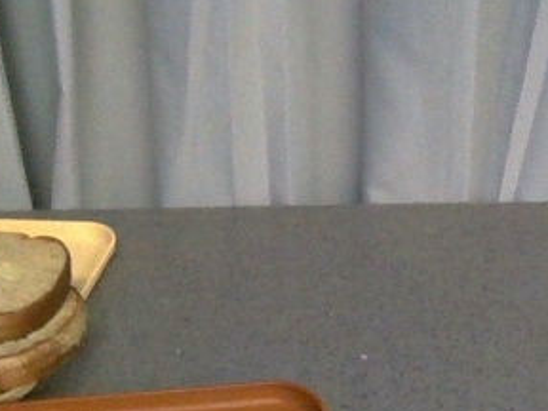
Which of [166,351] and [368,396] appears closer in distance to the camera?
[368,396]

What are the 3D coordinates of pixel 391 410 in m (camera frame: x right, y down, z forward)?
(0.071, 0.124, 0.446)

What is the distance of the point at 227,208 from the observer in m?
0.698

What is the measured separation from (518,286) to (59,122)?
15.80 inches

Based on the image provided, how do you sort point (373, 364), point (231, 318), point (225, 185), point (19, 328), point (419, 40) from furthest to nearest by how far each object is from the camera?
point (225, 185)
point (419, 40)
point (231, 318)
point (373, 364)
point (19, 328)

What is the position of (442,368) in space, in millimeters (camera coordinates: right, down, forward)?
(109, 106, 479)

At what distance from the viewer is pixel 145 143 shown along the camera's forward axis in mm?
684

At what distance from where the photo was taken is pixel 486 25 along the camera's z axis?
59.1 cm

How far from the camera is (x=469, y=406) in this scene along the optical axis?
17.58 inches

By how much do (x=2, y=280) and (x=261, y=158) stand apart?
0.894 ft

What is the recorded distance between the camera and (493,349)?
1.628 ft

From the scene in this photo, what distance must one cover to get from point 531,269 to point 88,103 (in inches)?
15.46

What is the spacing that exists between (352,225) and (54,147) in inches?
10.71

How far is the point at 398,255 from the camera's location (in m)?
0.612

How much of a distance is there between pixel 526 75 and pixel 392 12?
11.8cm

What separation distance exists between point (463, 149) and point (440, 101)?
49 millimetres

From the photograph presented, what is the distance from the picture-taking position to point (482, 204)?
2.246ft

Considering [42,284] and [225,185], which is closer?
[42,284]

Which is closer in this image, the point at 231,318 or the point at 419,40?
the point at 231,318

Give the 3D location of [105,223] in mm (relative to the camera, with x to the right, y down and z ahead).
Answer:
(-148, 17, 679)

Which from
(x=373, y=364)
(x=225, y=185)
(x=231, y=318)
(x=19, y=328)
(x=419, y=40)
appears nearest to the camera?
(x=19, y=328)

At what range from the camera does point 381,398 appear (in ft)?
1.492

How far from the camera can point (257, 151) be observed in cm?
67.0
